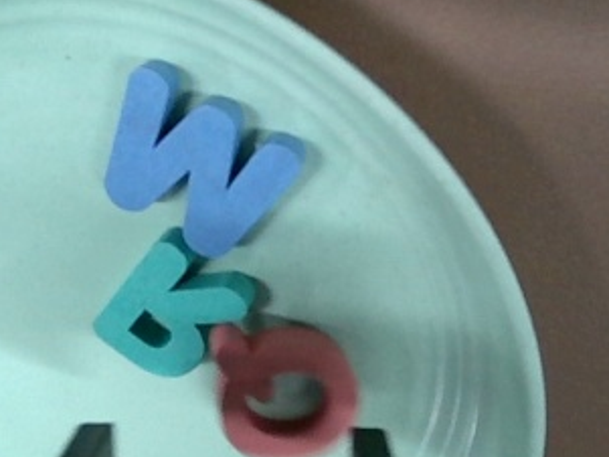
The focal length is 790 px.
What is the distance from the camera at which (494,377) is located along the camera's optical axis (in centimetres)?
16.0

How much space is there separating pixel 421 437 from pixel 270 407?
3.5 centimetres

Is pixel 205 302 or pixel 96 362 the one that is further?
pixel 96 362

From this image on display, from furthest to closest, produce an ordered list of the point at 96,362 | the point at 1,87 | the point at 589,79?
the point at 96,362
the point at 1,87
the point at 589,79

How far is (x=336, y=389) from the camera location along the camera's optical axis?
0.176 metres

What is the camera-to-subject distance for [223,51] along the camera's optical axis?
15.1 cm

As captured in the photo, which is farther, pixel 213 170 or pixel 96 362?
pixel 96 362

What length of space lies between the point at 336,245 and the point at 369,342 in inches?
0.96

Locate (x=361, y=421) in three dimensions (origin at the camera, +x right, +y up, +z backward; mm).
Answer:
(13, -45, -186)

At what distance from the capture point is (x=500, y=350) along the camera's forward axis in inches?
6.07

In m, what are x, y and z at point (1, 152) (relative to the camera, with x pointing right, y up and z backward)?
(-0.069, 0.017, -0.176)

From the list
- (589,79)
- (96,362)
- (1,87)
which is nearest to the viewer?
(589,79)

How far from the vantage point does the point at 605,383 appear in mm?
176

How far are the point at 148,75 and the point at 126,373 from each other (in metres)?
0.080

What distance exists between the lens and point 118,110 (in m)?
0.165

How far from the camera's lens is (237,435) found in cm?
18.2

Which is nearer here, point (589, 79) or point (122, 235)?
point (589, 79)

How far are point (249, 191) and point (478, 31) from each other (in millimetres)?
55

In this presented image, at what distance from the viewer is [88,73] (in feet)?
0.530

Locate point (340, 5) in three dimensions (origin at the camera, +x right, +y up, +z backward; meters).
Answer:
(0.007, 0.043, -0.149)

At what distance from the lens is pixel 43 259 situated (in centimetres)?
18.7

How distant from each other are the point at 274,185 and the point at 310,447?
2.52 inches

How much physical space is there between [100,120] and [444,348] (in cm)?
8.8
